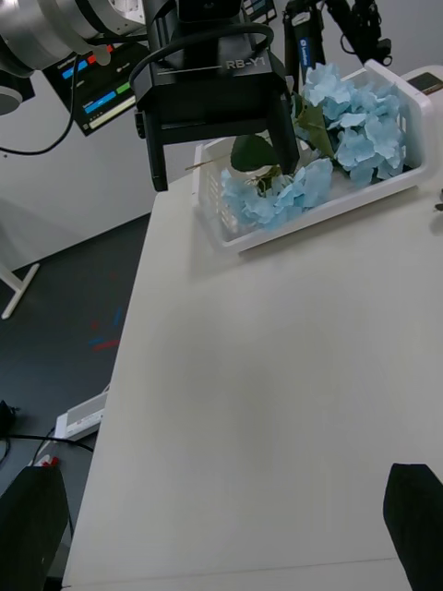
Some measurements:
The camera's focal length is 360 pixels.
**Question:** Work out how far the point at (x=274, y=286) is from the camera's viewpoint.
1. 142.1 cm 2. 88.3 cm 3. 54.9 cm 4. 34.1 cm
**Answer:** 3.

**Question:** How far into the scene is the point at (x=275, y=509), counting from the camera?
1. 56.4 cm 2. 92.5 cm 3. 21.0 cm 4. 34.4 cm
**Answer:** 4.

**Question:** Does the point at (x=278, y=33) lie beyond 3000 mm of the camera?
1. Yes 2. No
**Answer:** 2.

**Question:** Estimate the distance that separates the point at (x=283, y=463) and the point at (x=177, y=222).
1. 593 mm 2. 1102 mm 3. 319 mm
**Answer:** 1.

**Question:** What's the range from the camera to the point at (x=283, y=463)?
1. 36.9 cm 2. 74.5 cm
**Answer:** 1.

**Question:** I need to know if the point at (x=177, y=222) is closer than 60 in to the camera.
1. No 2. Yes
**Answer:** 2.

